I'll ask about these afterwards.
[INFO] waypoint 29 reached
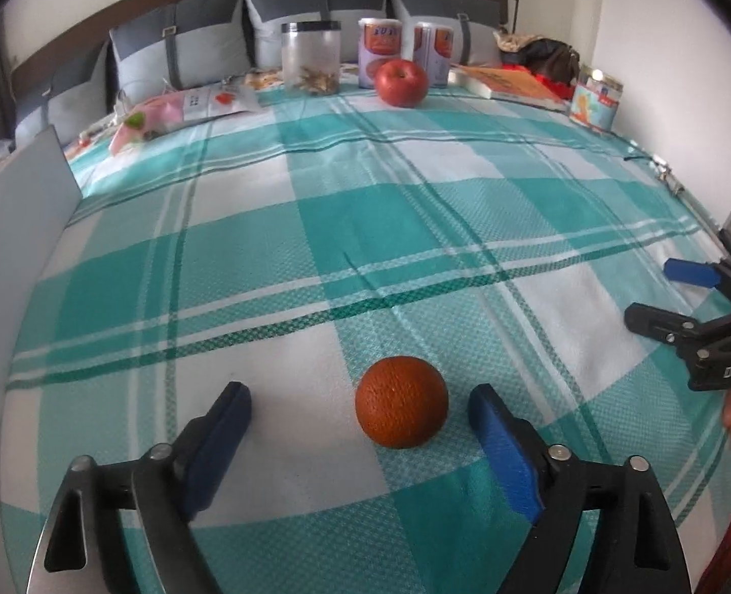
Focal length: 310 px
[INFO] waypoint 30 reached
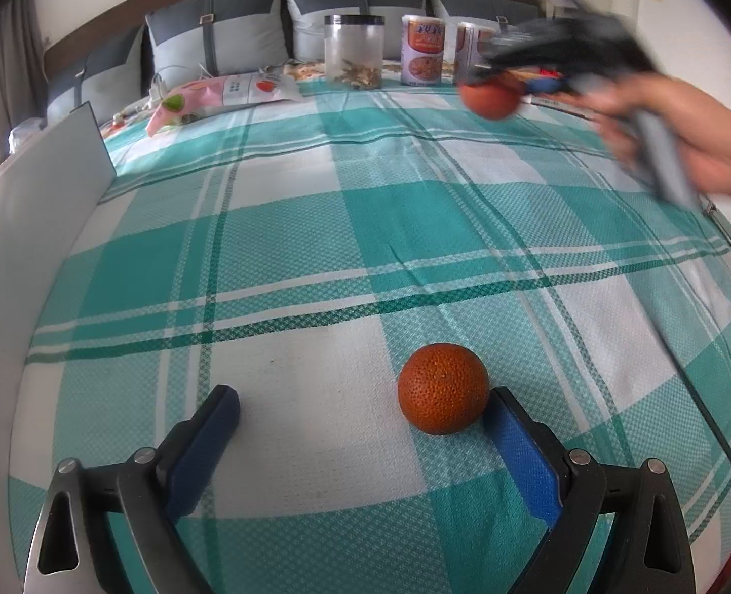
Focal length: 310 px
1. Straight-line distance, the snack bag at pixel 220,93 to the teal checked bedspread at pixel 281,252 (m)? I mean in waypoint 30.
0.305
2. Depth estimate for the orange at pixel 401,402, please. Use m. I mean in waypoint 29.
0.091
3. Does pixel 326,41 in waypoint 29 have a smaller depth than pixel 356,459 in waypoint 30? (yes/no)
no
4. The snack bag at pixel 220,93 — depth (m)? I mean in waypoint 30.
0.300
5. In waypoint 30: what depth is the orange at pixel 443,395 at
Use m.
0.090
